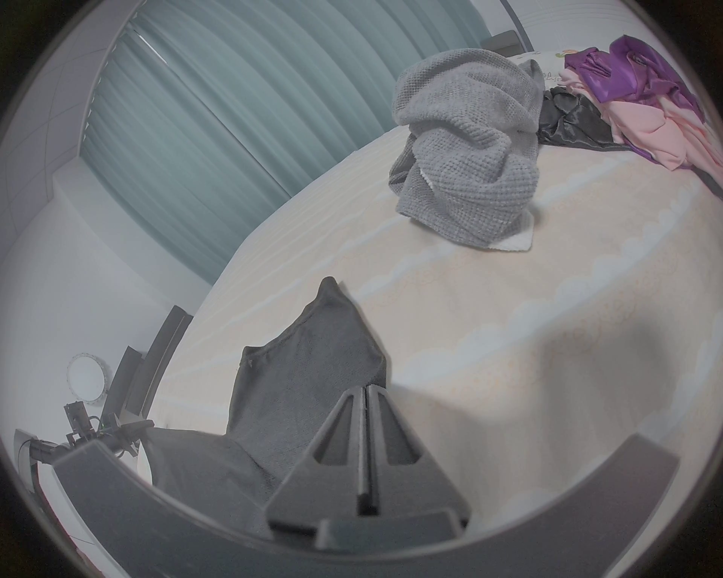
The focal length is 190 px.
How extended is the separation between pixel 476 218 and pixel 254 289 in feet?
1.171

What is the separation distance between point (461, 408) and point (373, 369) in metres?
0.048

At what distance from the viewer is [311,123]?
93.8 cm

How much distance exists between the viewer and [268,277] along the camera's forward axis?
1.064ft

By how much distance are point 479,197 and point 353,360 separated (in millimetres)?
114

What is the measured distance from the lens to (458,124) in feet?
0.287

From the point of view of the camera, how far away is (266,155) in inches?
42.03

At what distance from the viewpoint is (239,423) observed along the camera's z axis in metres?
0.129

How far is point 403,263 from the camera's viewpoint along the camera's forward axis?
14.9 centimetres

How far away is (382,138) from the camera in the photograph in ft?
2.136

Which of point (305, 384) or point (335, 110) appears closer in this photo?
point (305, 384)

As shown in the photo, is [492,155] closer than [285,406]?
Yes

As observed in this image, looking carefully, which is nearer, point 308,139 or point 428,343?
point 428,343

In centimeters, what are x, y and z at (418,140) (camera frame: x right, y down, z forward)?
(4.5, -11.6, 12.5)

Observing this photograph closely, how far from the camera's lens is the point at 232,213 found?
137.9 cm

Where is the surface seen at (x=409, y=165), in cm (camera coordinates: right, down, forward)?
(5.8, -14.9, 20.8)

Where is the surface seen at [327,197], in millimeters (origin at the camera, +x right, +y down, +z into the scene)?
(-85, -228, 453)

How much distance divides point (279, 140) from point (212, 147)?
0.539 meters

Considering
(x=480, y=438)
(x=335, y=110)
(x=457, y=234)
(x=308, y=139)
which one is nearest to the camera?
(x=480, y=438)

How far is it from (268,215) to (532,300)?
1.665 m

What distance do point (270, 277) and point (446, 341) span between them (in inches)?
12.14

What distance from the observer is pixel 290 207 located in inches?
28.44

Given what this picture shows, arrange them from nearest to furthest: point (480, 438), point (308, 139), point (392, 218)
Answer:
point (480, 438) → point (392, 218) → point (308, 139)
